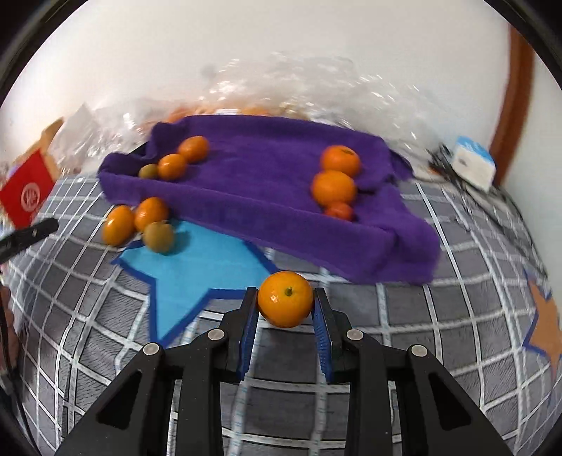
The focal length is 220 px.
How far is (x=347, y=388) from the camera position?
9.9 centimetres

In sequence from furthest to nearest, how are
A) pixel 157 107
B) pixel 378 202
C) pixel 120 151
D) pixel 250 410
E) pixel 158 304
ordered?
pixel 157 107
pixel 120 151
pixel 378 202
pixel 158 304
pixel 250 410

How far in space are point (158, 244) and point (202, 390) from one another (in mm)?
136

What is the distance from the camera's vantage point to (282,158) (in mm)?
262

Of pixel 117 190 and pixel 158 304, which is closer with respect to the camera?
pixel 158 304

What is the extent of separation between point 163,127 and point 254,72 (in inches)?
8.06

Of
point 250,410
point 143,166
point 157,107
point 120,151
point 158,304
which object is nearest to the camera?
point 250,410

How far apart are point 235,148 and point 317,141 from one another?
0.12 metres

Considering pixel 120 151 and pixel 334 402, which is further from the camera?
pixel 120 151

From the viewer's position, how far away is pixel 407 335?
11.9 cm

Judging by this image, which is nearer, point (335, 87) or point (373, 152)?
point (373, 152)

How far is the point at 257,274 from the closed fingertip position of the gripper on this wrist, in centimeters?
3.5

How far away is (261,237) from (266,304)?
72 mm

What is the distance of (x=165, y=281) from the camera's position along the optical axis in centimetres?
14.6

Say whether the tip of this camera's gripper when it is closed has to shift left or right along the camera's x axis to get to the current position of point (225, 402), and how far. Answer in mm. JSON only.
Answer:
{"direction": "left", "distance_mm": 34}

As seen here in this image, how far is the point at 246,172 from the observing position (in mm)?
237

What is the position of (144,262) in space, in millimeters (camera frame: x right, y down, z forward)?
(-121, 20, 156)

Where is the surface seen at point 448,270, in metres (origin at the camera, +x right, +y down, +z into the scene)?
(0.146, 0.029, 0.152)

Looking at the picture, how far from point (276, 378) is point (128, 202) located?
0.758 feet

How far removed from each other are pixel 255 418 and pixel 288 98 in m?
0.45

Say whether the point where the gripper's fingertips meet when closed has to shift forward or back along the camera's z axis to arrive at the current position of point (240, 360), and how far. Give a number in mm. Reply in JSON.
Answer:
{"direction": "back", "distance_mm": 62}

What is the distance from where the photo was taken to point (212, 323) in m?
0.13

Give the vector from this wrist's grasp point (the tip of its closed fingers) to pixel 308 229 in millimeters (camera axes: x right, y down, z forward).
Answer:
(15, -42, 18)

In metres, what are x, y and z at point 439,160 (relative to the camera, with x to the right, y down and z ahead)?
(0.291, -0.148, 0.311)

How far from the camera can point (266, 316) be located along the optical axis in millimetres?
105

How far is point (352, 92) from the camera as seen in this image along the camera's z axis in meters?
0.30

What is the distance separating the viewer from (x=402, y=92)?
10.65 inches
